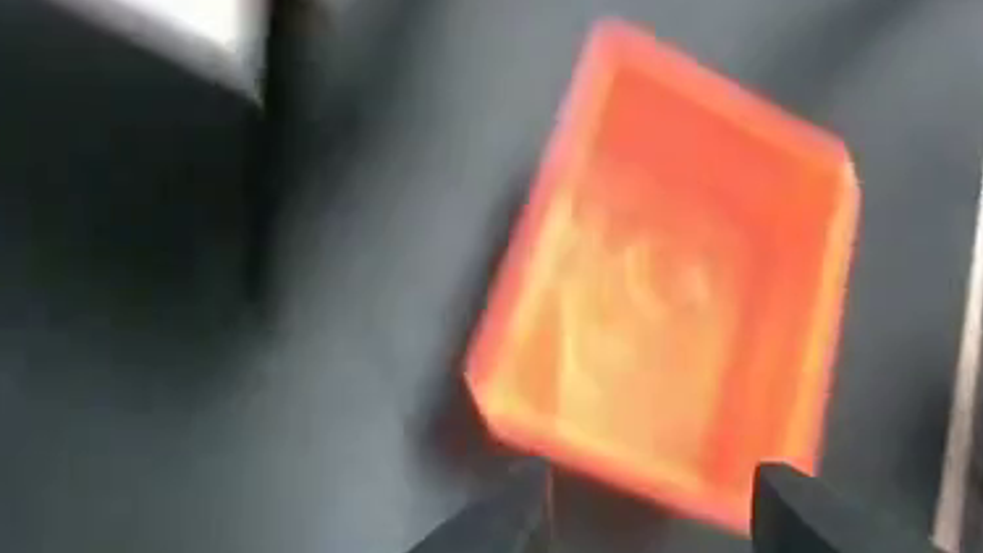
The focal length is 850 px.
Distance from the fingertips to the red-orange basket @ (x=667, y=318): 244 mm.
